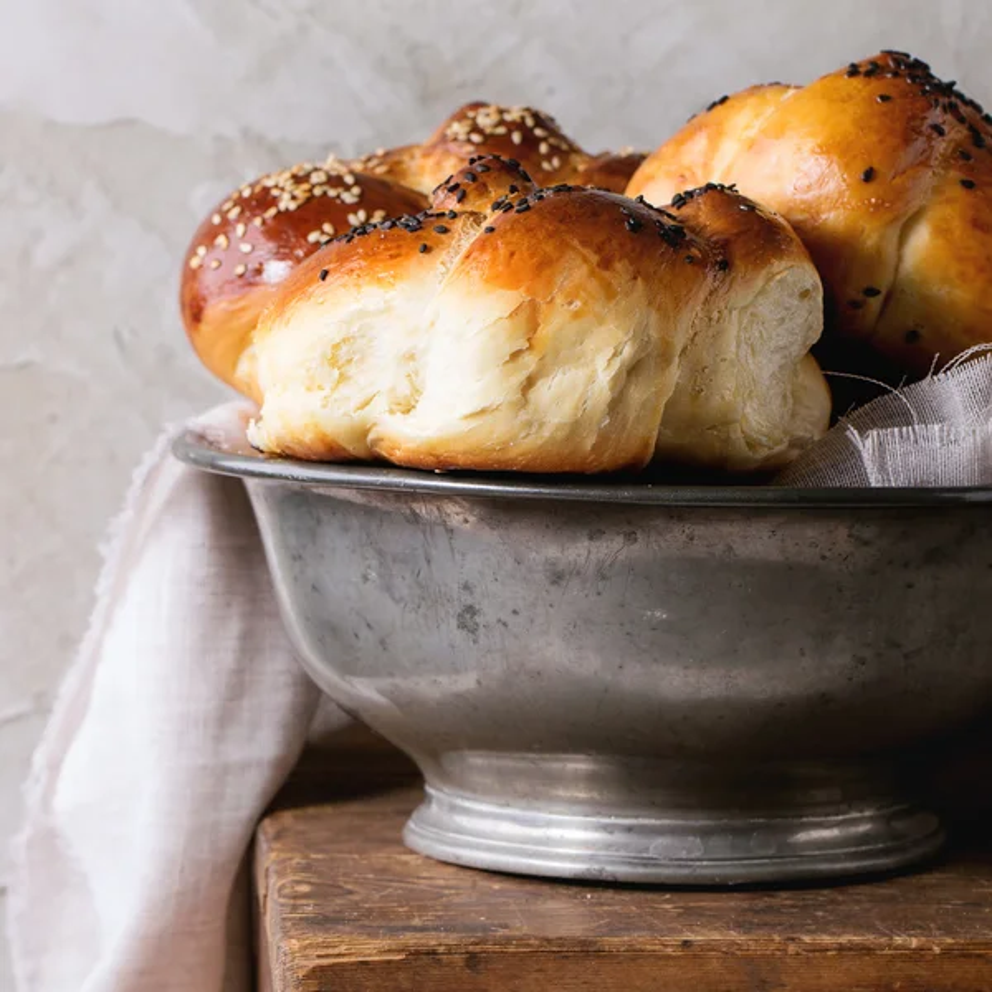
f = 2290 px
What is the true length of the challah bread at 548,334, not its size in pixels in cm? Tell me briefly.

It measures roughly 13.6 cm.

Longest side of the bowl pedestal base — how long in cm? Tell me briefly.

Roughly 13.6 cm at its longest.

Tell me the distance between the camera and the challah bread at 548,334. Use cm. Tell me briefly.

Roughly 52.8 cm.

